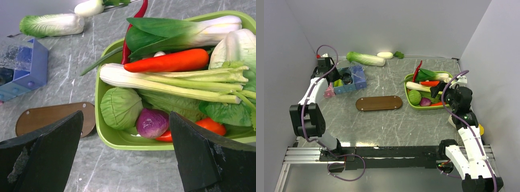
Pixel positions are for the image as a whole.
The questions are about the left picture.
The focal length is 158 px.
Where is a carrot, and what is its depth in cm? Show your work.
Location: (167, 62)
Edges: (126, 70), (208, 57)
Size in pixels = sqrt((208 - 126)**2 + (70 - 57)**2) = 83 px
Actual size ~ 16.8 cm
Distance = focal length * actual size / size in pixels = 158 * 16.8 / 83 = 32.0 cm
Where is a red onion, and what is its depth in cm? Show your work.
Location: (152, 121)
Edges: (150, 138), (154, 109)
Size in pixels = sqrt((154 - 150)**2 + (138 - 109)**2) = 29 px
Actual size ~ 6.0 cm
Distance = focal length * actual size / size in pixels = 158 * 6.0 / 29 = 32.7 cm
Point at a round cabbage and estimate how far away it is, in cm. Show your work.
Location: (120, 107)
Edges: (100, 108), (142, 108)
Size in pixels = 142 - 100 = 42 px
Actual size ~ 9.4 cm
Distance = focal length * actual size / size in pixels = 158 * 9.4 / 42 = 35.4 cm
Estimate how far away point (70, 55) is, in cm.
58.2
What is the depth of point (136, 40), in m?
0.334
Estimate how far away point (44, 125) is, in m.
0.472
